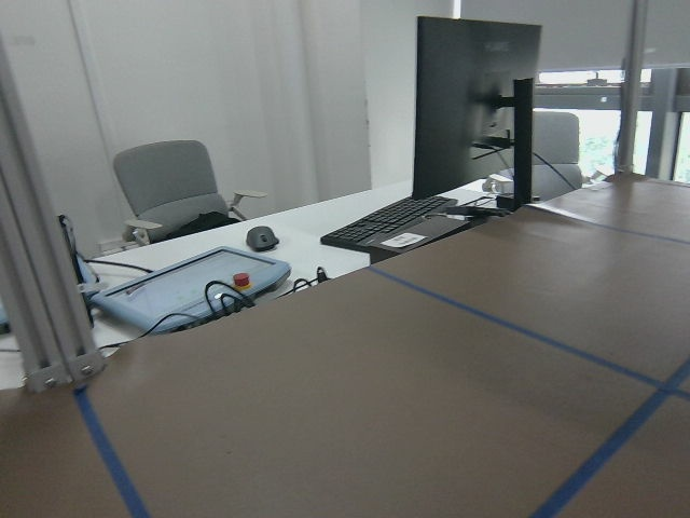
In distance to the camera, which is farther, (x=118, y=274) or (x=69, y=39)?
(x=69, y=39)

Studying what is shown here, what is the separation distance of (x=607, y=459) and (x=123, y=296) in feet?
2.51

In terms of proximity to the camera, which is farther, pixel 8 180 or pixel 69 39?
pixel 69 39

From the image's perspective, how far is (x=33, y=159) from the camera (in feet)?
1.39

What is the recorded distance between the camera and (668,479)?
0.34m

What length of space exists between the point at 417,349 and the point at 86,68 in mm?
2248

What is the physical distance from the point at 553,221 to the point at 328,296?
456mm

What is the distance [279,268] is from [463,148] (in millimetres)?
437

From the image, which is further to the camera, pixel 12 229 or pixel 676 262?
pixel 676 262

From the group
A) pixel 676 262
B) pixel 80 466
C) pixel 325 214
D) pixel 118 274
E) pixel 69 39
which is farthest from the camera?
pixel 69 39

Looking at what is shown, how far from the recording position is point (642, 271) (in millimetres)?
658

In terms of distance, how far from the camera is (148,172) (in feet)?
6.67

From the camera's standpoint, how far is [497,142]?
108.2cm

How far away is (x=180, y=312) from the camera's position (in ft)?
2.59

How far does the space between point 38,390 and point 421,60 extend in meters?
0.73

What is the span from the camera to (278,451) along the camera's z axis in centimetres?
38.9

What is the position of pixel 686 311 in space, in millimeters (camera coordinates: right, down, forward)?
(380, 56, 554)

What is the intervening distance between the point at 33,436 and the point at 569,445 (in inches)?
17.11

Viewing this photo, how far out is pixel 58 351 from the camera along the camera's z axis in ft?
1.54

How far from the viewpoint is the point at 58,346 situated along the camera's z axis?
471 mm

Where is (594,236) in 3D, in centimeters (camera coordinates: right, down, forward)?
(39.2, -3.8, 78.7)

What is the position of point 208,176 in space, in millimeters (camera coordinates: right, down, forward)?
(-615, -382, 2256)

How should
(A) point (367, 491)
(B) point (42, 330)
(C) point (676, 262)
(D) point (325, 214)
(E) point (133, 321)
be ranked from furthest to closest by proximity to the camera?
1. (D) point (325, 214)
2. (E) point (133, 321)
3. (C) point (676, 262)
4. (B) point (42, 330)
5. (A) point (367, 491)
